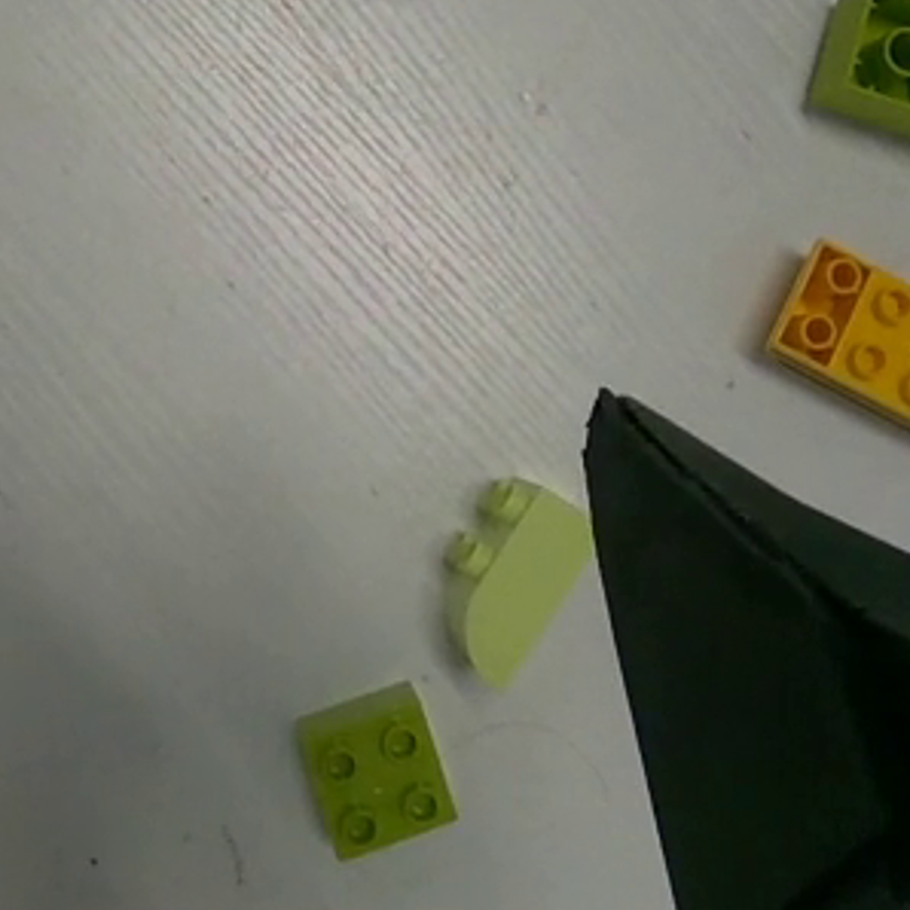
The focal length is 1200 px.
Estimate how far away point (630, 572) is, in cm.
13.2
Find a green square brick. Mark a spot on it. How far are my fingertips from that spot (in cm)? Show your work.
Where the fingertips would meet: at (267, 423), depth ≈ 14.9 cm
Green square brick: at (367, 746), depth ≈ 29.4 cm
Forward = object depth - fingertip depth = 29.4 - 14.9 = 14.5 cm
Right of the fingertips ≈ 1.8 cm
Down from the fingertips ≈ 9.6 cm
Distance = sqrt(forward^2 + right^2 + down^2) = sqrt(14.5^2 + 1.8^2 + 9.6^2) = 17.5 cm
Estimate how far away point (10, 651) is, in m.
0.307
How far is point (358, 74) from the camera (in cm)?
32.4
